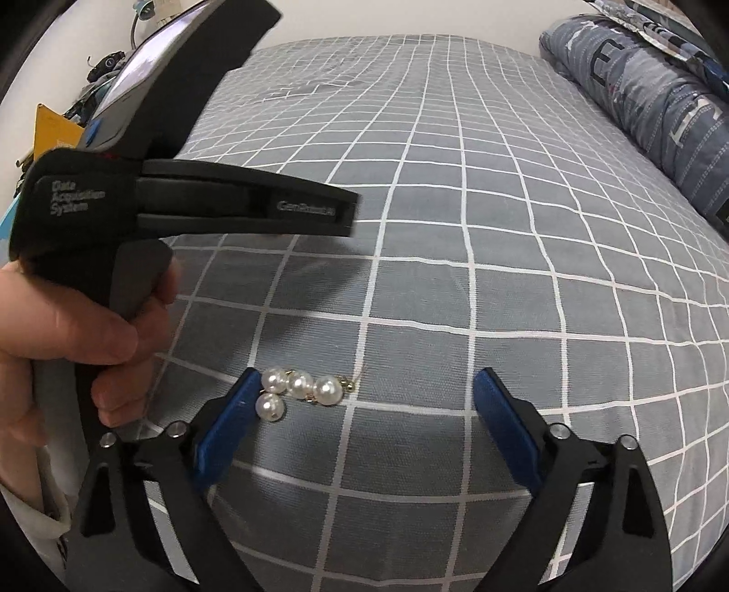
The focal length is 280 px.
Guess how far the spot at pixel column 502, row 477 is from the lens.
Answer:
8.5 cm.
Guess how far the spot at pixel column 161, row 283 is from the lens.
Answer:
9.0 cm.
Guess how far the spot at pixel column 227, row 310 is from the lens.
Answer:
13.3 cm.
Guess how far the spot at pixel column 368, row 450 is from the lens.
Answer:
9.5 cm.
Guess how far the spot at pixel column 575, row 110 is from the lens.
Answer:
39.7 cm.
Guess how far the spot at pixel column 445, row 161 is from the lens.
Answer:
20.9 cm.
